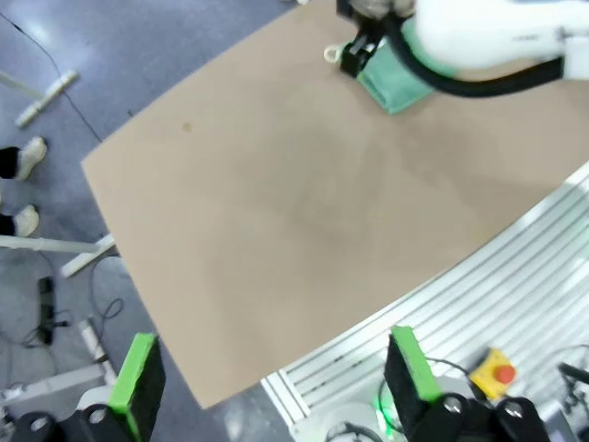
Q1. Estimate the camera's range to pixel (201, 411).
A1. 1.603 m

Q2. From the camera's point of view, is pixel (286, 24) more than 1 m away?
A2. nope

Q3. Which is further off, pixel (28, 19) or pixel (381, 330)?
A3. pixel (28, 19)

Q4. Let me know whether pixel (327, 360) is farther from the camera than 2 m.
A4. nope

Q5. Pixel (241, 387) and pixel (41, 21): which of them is farther from the lens?
A5. pixel (41, 21)

